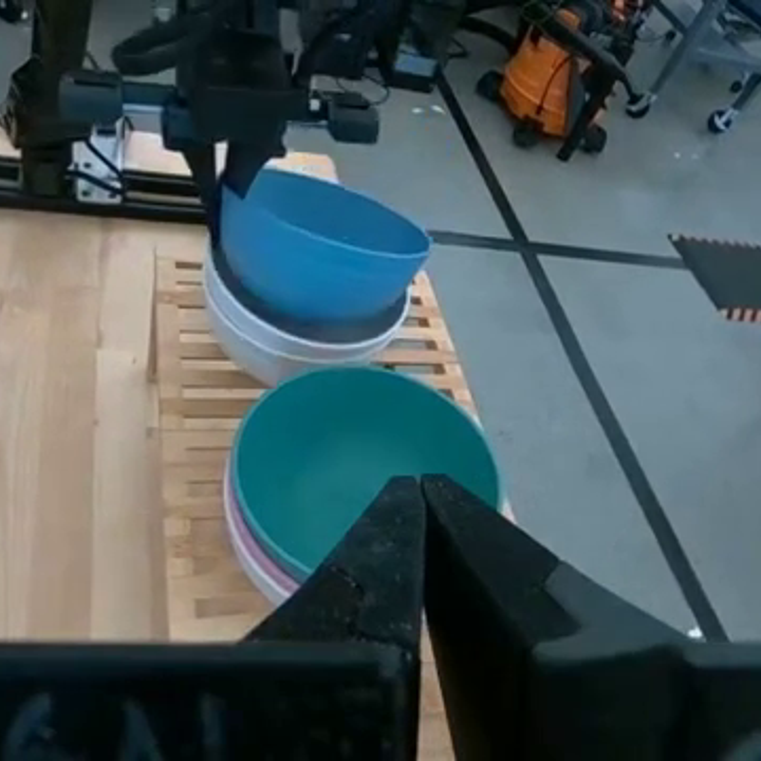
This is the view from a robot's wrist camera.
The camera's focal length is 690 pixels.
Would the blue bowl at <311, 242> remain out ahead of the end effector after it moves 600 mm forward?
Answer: no
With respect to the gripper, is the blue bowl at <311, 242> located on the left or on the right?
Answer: left
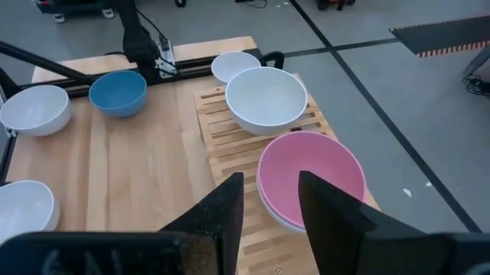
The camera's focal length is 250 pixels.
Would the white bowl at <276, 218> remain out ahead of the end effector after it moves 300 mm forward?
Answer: no
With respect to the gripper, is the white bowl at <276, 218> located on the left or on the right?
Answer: right
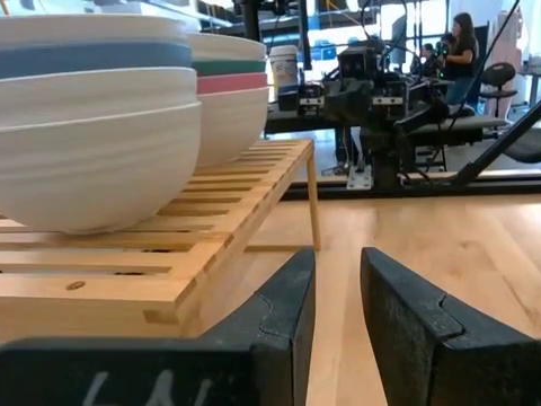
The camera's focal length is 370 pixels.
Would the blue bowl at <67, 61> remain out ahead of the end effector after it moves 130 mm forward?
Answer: no
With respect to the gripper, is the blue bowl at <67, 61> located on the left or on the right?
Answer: left
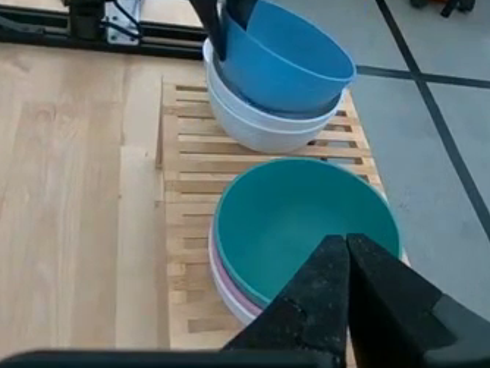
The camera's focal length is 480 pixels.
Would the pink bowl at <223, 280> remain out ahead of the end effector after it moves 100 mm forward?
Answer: yes
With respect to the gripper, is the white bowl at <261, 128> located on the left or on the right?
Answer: left
